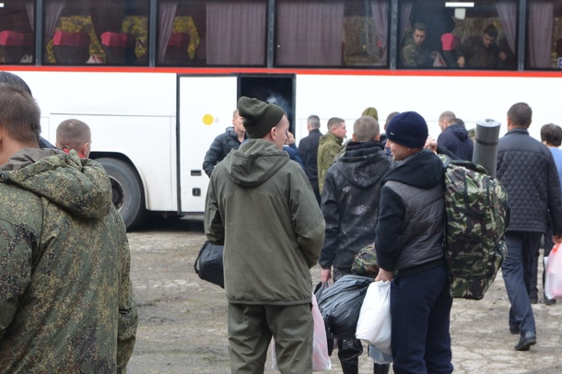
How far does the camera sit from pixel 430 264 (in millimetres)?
5480

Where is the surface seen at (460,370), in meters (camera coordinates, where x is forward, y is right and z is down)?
(7.41, 1.24, 1.28)

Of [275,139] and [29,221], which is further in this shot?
[275,139]

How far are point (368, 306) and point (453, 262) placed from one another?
1.68 ft

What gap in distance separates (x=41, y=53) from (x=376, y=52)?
4716 mm

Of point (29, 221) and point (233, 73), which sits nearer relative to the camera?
point (29, 221)

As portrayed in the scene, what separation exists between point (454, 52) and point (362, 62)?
1.25m

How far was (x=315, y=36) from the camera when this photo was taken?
14771mm

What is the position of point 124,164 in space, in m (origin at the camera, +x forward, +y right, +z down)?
(15.25, -2.16, -0.31)

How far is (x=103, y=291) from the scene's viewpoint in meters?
2.83

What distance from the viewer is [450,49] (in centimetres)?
1430

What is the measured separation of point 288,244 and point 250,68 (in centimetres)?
986

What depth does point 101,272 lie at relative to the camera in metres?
2.83

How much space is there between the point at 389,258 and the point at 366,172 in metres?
1.34

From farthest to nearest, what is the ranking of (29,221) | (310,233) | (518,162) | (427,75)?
(427,75) → (518,162) → (310,233) → (29,221)

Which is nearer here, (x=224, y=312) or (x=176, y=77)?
(x=224, y=312)

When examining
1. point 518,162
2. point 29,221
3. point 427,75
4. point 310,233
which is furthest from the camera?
point 427,75

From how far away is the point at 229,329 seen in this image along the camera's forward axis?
215 inches

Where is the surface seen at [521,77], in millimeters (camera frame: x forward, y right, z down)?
(14030, 3160, -1440)

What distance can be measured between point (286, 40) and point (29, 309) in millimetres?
12424

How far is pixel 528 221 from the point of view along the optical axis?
8.39 metres

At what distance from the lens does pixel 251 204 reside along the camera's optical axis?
5341 millimetres

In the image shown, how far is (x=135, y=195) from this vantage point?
1518 centimetres
